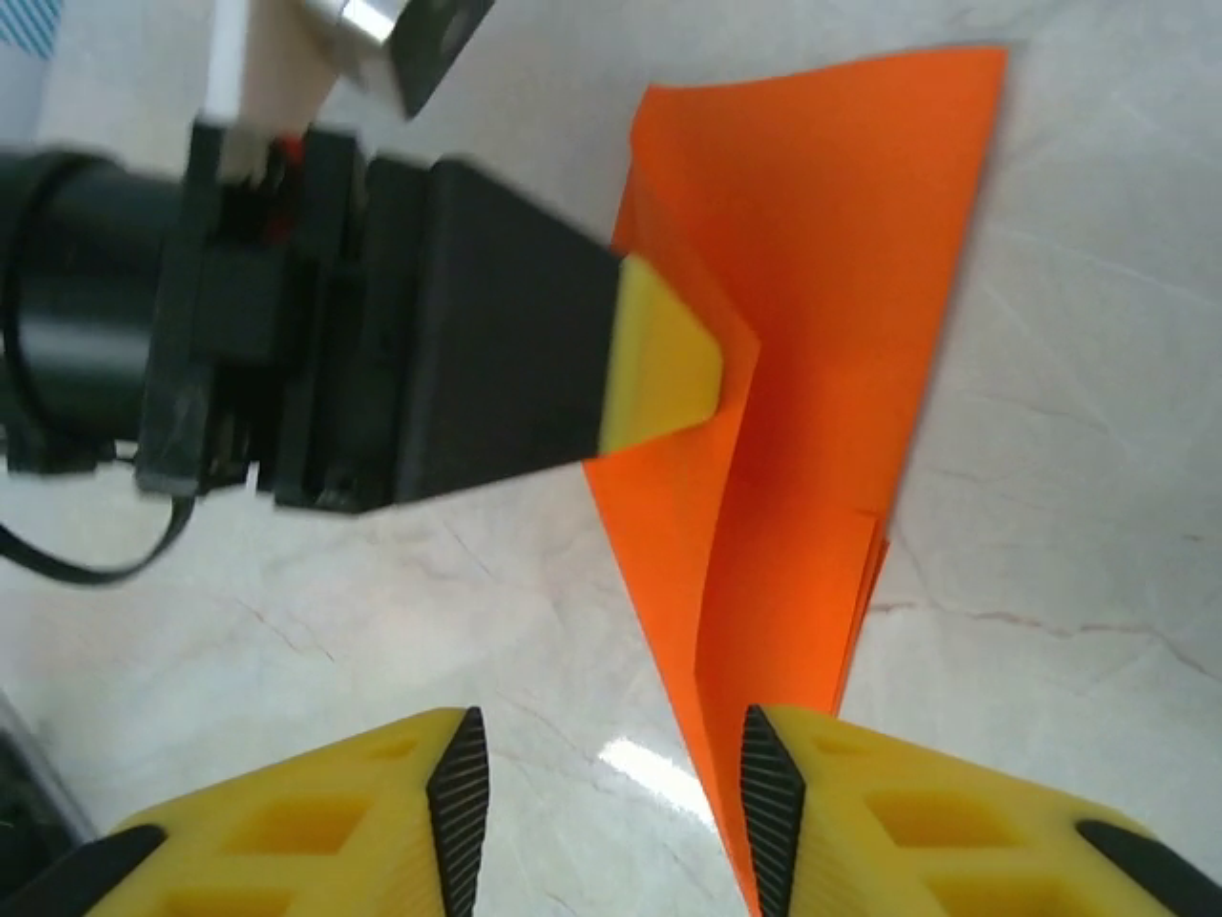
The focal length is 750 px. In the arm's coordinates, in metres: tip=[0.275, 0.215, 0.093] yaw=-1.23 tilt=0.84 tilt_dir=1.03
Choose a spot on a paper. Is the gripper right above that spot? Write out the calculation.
Paper: pixel (821, 383)
Where the gripper would land: (840, 672)
Gap right in the picture ≈ 0.000 m
Gap up in the picture ≈ 0.063 m
Picture right, in the arm's axes = (cos(yaw), sin(yaw)) = (cos(-1.23), sin(-1.23)) = (0.334, -0.942)
Picture up, in the arm's axes = (-sin(yaw), cos(yaw)) = (0.942, 0.334)
Move = gap right × picture right + gap up × picture up = 0.000 × (0.334, -0.942) + 0.063 × (0.942, 0.334) = (0.059, 0.021) m
Target = tip + move = (0.275, 0.215) + (0.059, 0.021) = (0.334, 0.236) m
Distance to move = √(0.059² + 0.021²) = 0.063 m
Lined up (within 0.02 m)? 0.063 ≥ 0.02, so no
